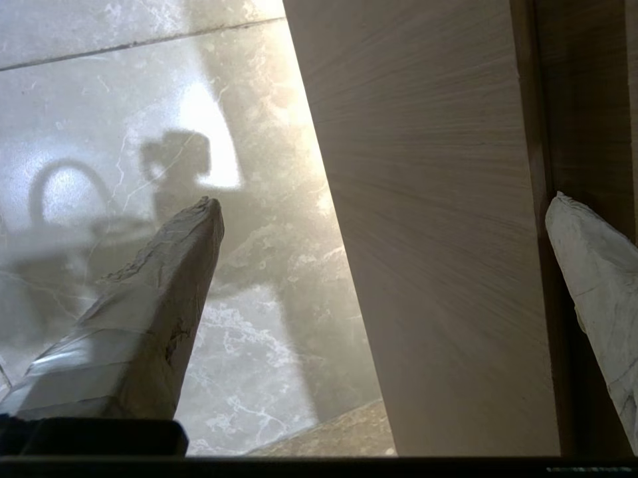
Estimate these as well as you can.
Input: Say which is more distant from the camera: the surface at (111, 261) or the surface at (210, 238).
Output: surface at (111, 261)
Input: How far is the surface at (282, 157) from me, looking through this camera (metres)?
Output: 0.580
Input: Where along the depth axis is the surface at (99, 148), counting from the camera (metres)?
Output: 0.529
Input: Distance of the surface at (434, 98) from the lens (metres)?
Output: 0.151
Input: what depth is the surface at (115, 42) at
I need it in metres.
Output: 0.510
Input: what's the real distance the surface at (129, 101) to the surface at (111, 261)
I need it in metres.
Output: 0.197
